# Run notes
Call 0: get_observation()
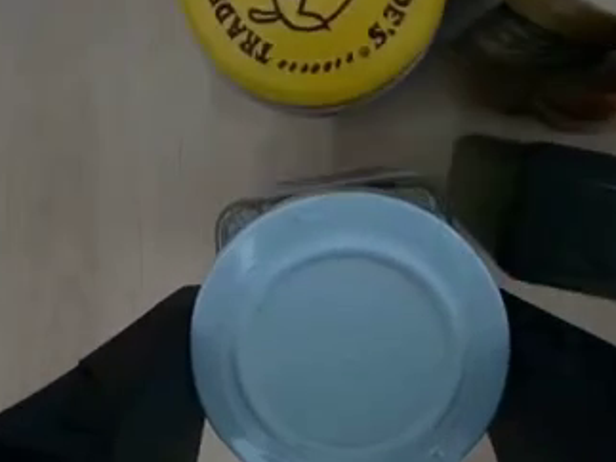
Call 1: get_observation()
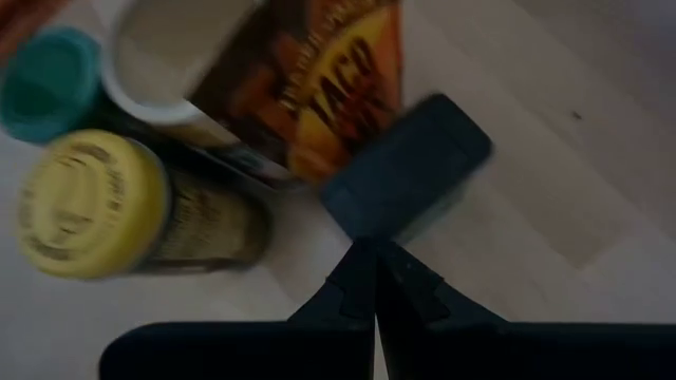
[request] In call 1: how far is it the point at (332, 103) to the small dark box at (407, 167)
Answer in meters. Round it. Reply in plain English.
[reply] They're about 0.04 meters apart.
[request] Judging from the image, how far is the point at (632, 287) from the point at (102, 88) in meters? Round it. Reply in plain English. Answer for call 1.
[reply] My estimate is 0.25 meters.
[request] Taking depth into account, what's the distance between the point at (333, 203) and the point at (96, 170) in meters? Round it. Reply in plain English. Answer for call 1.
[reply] About 0.08 meters.
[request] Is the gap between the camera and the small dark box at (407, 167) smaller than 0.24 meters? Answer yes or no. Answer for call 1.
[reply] yes
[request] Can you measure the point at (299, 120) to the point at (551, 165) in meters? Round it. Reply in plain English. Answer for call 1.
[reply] It comes to 0.14 meters.
